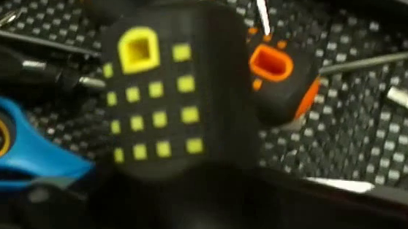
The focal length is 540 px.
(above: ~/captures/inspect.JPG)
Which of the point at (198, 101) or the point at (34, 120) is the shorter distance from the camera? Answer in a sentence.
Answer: For the point at (198, 101) versus the point at (34, 120), closer to the camera is the point at (198, 101).
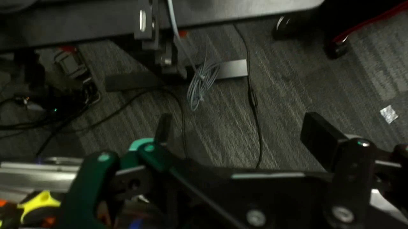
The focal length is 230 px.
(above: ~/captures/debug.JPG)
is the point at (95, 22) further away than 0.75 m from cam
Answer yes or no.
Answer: no
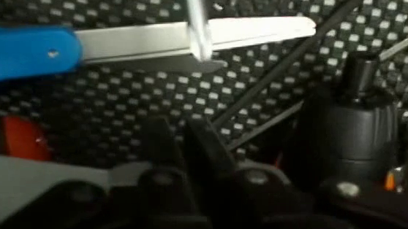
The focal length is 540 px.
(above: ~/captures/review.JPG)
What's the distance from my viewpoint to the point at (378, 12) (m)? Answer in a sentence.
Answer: In camera coordinates, the point at (378, 12) has a depth of 0.236 m.
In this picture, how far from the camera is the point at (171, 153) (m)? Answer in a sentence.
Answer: From where the picture was taken, the point at (171, 153) is about 0.137 m away.
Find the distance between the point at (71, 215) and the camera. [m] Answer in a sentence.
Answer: The distance from the camera to the point at (71, 215) is 0.103 m.
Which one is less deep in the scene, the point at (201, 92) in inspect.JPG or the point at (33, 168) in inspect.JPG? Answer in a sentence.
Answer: Between the point at (201, 92) in inspect.JPG and the point at (33, 168) in inspect.JPG, the one more in the foreground is the point at (201, 92) in inspect.JPG.
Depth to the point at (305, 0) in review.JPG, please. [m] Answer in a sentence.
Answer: The depth of the point at (305, 0) in review.JPG is 0.232 m.
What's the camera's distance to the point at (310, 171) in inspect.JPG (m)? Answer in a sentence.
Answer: The camera sees the point at (310, 171) in inspect.JPG at a depth of 0.243 m.
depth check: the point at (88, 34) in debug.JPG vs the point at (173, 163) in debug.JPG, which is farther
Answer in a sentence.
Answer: Seen from the camera, of the point at (88, 34) in debug.JPG and the point at (173, 163) in debug.JPG the further one is the point at (88, 34) in debug.JPG.
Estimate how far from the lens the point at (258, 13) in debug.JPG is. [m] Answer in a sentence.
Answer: The camera is separated from the point at (258, 13) in debug.JPG by 0.285 m.
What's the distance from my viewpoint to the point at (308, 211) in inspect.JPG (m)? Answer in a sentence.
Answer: Looking through the camera, the point at (308, 211) in inspect.JPG is about 0.129 m away.
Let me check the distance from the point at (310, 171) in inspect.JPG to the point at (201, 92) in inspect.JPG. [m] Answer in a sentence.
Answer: The distance separating the point at (310, 171) in inspect.JPG and the point at (201, 92) in inspect.JPG is roughly 0.115 m.
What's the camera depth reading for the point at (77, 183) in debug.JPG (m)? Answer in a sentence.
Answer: The range from the camera to the point at (77, 183) in debug.JPG is 0.086 m.
